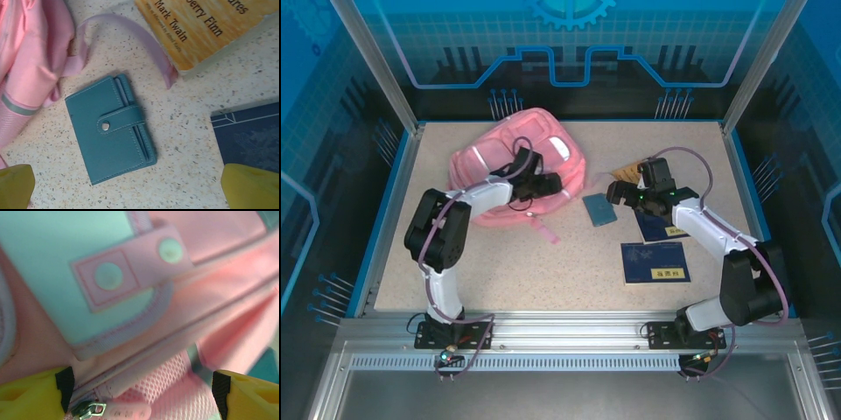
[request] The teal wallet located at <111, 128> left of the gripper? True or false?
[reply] True
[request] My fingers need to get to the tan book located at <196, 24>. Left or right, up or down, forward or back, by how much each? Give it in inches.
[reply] right 2.4; up 2.4; forward 4.5
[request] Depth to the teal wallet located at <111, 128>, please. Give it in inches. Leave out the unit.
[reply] 7.9
